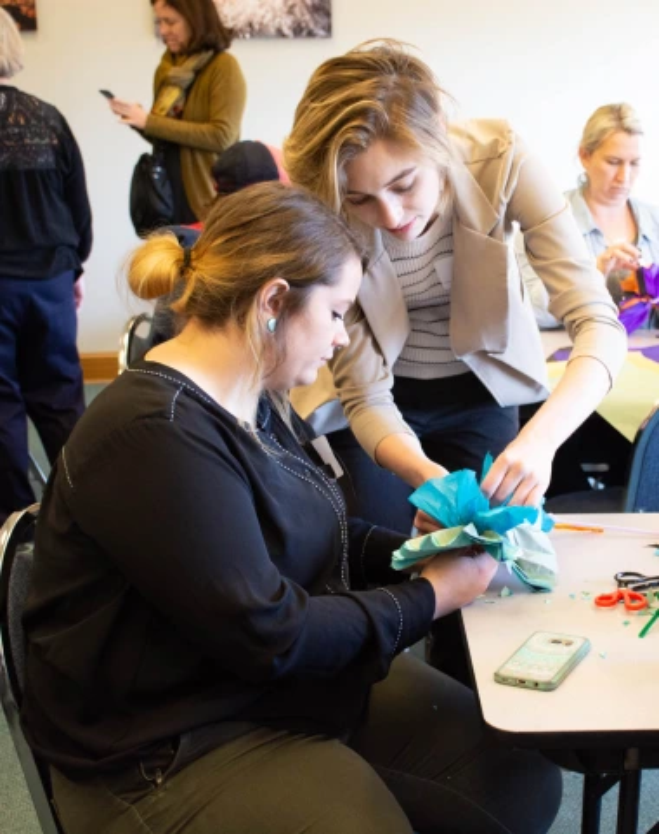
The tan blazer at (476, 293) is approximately 0.5 m in width.
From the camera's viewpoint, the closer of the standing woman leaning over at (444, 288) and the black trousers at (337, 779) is the black trousers.
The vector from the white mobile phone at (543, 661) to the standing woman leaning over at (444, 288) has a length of 0.7 m.
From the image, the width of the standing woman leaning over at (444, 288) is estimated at 0.4 m.
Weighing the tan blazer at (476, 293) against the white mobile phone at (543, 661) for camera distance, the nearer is the white mobile phone.
